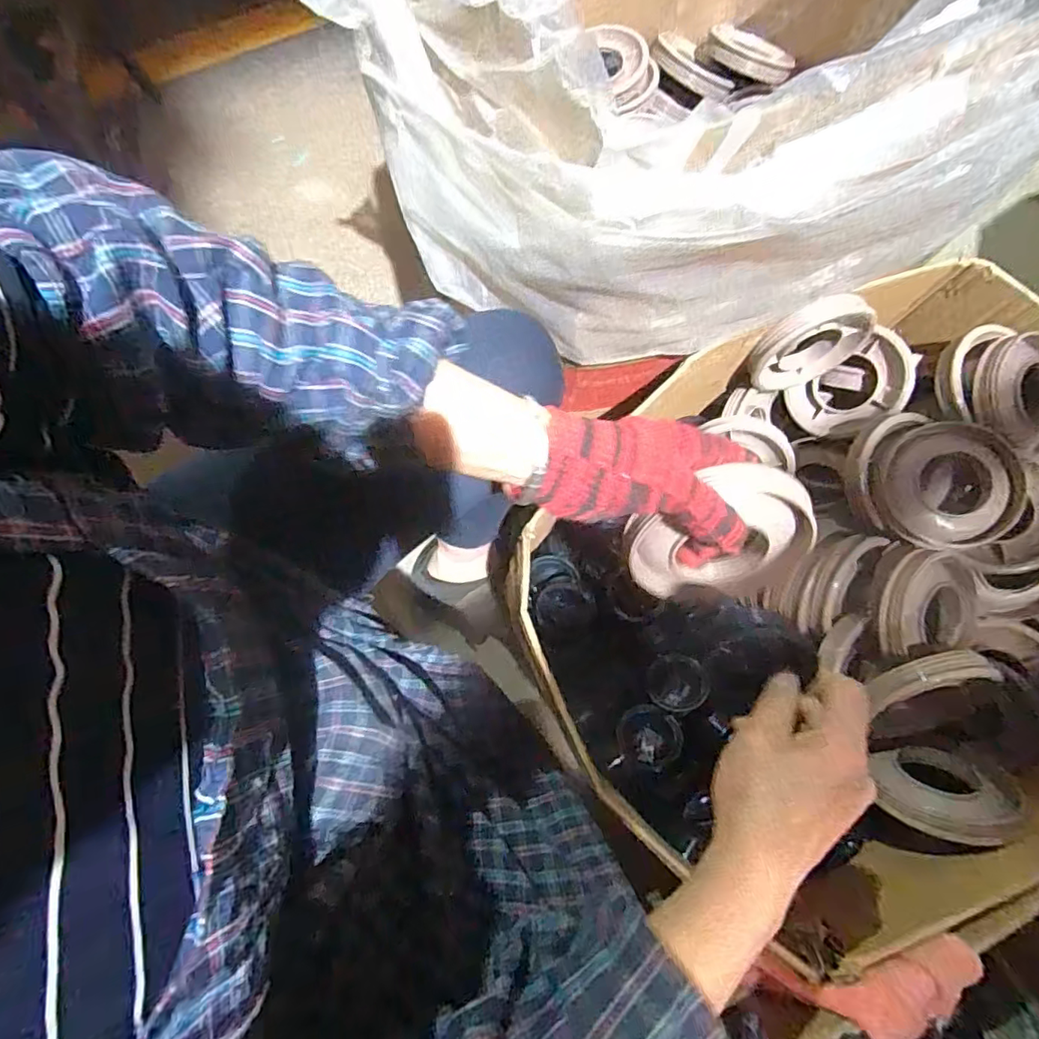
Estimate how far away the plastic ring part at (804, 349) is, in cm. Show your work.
Opposite edges: (748, 378), (872, 309)
Actual span ≈ 15.1 cm
Span in the image = √((872 - 748)² + (378 - 309)²) = 142 px
Focal length ≈ 560 px
Distance from the camera = focal length · actual span / span in the image = 560 · 15.1 / 142 = 59.5 cm
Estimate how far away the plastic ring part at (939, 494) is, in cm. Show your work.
Opposite edges: (871, 488), (1028, 488)
Actual span ≈ 15.7 cm
Span in the image = 1028 - 871 = 157 px
Distance from the camera = focal length · actual span / span in the image = 560 · 15.7 / 157 = 56.0 cm
